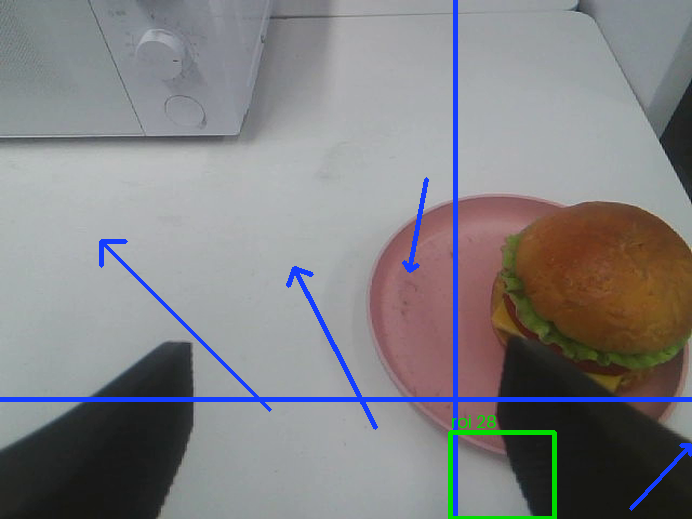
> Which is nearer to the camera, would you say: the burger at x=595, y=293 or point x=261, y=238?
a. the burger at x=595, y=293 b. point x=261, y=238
a
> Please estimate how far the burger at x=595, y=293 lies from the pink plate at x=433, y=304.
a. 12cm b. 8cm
a
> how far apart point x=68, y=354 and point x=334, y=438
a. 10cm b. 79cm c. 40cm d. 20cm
d
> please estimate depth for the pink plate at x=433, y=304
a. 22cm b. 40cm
b
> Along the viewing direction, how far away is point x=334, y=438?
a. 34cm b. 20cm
a
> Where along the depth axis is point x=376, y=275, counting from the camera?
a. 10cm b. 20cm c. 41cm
c
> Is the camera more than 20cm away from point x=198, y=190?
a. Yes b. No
a
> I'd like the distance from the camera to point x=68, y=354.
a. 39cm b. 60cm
a
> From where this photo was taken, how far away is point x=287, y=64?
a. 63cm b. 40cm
a
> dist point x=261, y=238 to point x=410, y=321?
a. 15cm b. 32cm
a
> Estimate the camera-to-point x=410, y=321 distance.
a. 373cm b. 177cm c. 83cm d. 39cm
d
